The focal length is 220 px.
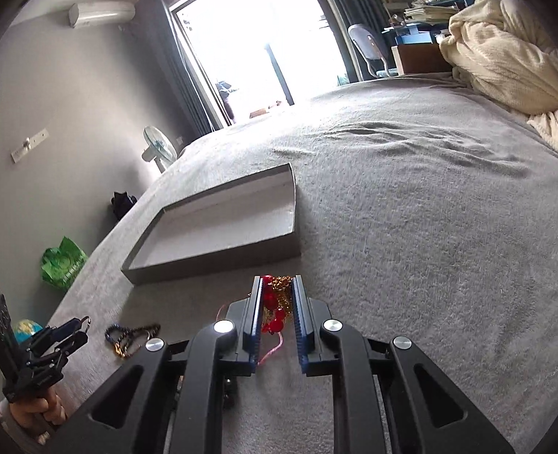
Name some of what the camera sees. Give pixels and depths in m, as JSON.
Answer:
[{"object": "shallow grey cardboard tray", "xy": [220, 224], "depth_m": 0.370}, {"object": "fuzzy grey blanket", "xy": [424, 246], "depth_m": 0.196}]

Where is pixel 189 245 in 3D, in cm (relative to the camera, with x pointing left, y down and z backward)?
(14.9, 3.0, -35.3)

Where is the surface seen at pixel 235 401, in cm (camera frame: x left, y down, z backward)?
(3.5, 14.5, -14.3)

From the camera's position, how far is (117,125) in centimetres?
146.4

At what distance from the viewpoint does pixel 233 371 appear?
6.1cm

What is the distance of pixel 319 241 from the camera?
0.846 ft

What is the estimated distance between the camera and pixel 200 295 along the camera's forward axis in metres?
0.26

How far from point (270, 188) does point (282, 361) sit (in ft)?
0.99

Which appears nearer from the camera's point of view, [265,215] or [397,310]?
[397,310]

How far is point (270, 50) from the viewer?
2.01 metres

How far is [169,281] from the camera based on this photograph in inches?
11.61

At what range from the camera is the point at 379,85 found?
0.77 metres

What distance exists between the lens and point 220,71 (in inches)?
96.18

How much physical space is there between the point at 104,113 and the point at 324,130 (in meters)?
1.94

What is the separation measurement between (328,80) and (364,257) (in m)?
2.69

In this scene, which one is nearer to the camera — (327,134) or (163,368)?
(163,368)

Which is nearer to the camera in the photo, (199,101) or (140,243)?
(140,243)

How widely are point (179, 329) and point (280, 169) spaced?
0.983 feet
